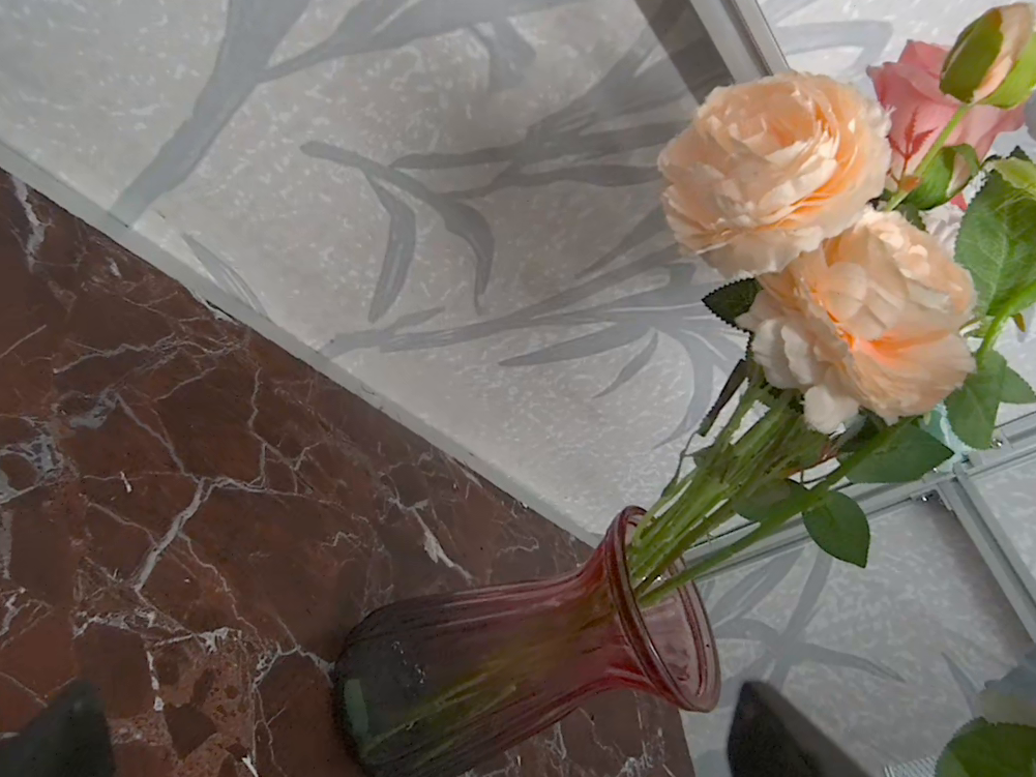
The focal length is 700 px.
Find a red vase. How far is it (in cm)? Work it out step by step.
Position in the image: (481, 675)
Opposite edges: (336, 702), (701, 600)
Size in pixels = √((701 - 336)² + (702 - 600)²) = 379 px
Real size ≈ 22.9 cm
Depth = focal length × real size / size in pixels = 700 × 22.9 / 379 = 42.3 cm
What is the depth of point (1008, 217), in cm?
27.3
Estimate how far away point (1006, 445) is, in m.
0.764
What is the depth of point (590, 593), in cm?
36.5
